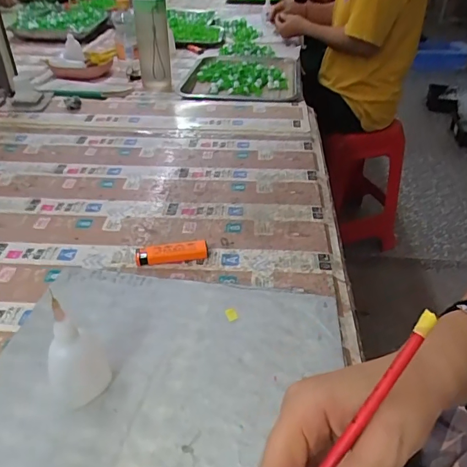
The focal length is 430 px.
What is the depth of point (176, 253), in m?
0.48
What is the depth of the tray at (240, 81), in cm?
101.8
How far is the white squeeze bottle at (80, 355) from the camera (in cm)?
33.3
